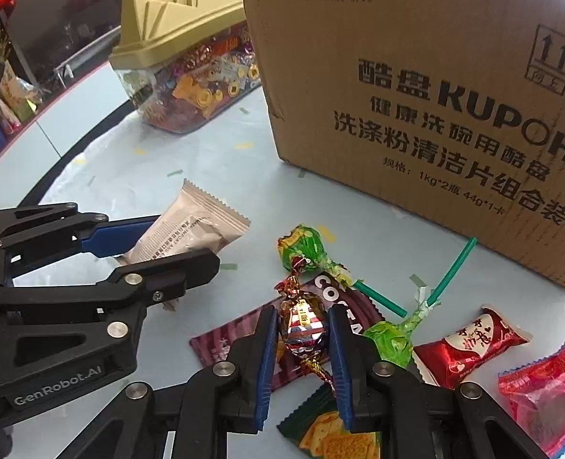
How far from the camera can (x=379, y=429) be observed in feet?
0.201

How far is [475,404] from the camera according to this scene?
5.3cm

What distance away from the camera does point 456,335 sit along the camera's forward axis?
0.110 meters

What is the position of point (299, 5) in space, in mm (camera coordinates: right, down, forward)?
(6, -100, 104)

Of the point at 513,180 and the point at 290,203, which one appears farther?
the point at 290,203

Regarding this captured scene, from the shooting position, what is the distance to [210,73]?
0.251 meters

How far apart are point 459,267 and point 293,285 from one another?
9.9 centimetres

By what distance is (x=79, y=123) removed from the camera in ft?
2.813

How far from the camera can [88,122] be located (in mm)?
890

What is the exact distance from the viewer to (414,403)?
0.187ft

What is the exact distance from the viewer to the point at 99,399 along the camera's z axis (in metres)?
0.132

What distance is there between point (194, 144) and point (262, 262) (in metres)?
0.148

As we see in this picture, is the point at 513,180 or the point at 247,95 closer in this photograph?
the point at 513,180

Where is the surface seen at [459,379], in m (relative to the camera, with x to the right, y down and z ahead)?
(0.077, 0.066, 0.100)

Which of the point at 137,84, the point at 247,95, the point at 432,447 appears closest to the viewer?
the point at 432,447

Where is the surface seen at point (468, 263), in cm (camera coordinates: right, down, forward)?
(10.6, 2.0, 14.4)

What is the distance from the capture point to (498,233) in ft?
0.428

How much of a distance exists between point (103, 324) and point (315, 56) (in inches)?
5.59

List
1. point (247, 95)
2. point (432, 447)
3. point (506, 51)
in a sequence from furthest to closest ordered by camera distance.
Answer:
point (247, 95)
point (506, 51)
point (432, 447)

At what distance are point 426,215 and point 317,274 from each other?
7.5 centimetres

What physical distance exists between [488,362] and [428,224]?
9.0cm

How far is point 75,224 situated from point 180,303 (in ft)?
0.251
